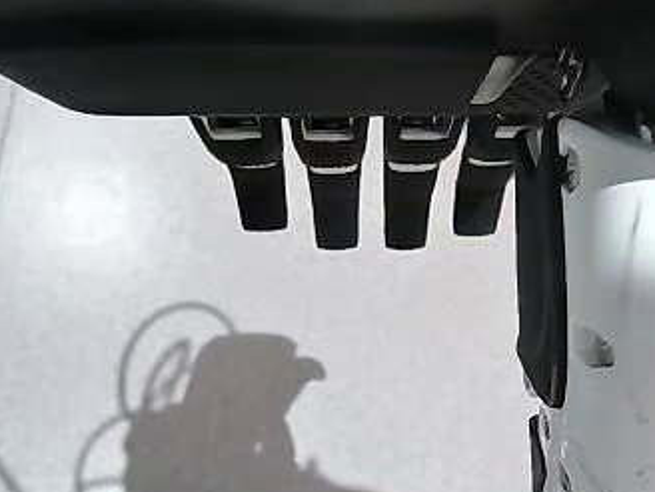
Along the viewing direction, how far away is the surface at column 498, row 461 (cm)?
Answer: 55.0
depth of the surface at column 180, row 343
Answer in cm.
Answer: 55.1
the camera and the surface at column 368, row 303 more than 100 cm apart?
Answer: no
